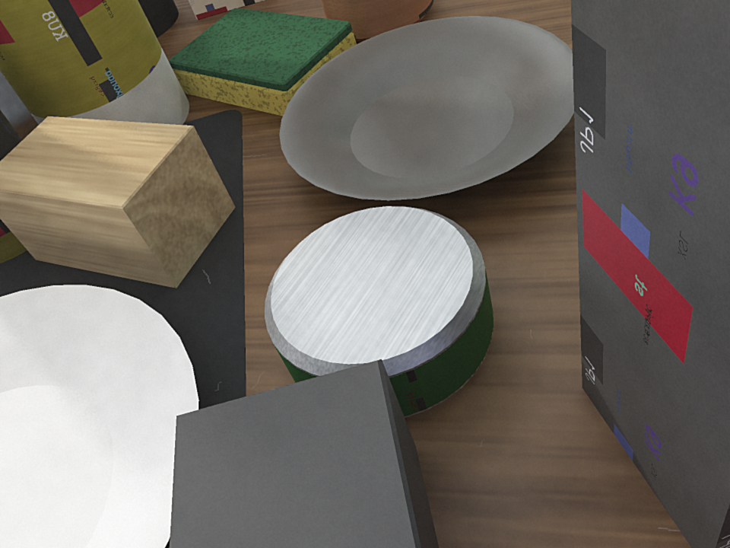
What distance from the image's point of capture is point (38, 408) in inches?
11.53

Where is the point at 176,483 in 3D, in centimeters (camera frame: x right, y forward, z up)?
(-5.2, 18.9, -5.8)

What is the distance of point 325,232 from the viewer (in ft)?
0.909

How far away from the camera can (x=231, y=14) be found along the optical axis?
0.463m

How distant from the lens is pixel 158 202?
309 mm

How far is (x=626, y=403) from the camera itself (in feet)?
0.666

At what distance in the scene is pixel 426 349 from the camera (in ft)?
0.748

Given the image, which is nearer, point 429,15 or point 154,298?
point 154,298

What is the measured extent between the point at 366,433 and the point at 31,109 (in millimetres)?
317

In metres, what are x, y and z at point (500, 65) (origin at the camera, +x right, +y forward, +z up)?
(0.074, 0.373, 0.113)

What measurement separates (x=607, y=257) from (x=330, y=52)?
0.280m

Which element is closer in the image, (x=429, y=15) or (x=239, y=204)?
(x=239, y=204)

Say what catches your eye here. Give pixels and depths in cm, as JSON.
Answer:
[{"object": "sponge", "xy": [258, 57], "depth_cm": 41.1}, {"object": "plate", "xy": [430, 108], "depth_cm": 37.1}]

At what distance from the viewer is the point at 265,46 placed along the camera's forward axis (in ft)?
1.374

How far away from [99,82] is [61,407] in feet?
0.611

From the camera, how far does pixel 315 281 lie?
25.9 centimetres

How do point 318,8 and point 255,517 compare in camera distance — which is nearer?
point 255,517

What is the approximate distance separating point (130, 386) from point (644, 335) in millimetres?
201
